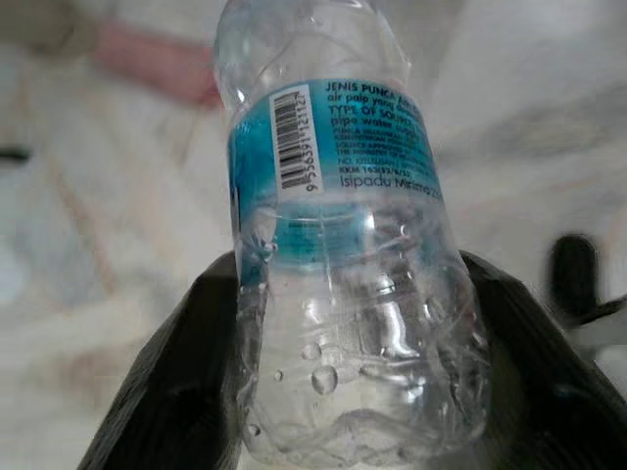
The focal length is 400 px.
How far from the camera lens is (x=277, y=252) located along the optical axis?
7.5 cm

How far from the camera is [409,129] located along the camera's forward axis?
0.279 feet

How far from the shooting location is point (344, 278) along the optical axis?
0.238ft

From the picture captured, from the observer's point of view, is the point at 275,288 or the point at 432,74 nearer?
the point at 275,288

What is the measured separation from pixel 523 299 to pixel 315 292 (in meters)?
0.04

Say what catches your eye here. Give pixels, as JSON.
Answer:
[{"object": "water bottle", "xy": [342, 264]}]

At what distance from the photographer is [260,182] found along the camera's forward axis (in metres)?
0.08

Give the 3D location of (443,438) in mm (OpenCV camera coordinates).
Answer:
(22, 35, 68)

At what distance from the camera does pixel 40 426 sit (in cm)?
81.0

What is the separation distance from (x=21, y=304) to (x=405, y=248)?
96.7cm

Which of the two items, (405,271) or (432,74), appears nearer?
(405,271)

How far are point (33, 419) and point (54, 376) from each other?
0.10m

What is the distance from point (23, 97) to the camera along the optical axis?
0.81 meters

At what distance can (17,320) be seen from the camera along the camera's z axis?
81.0 cm

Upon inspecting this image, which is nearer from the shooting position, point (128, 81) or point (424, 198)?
point (424, 198)

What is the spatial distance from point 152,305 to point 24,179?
1.247 feet

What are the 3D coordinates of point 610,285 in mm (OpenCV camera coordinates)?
(431, 77, 579)

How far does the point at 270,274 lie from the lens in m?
0.07
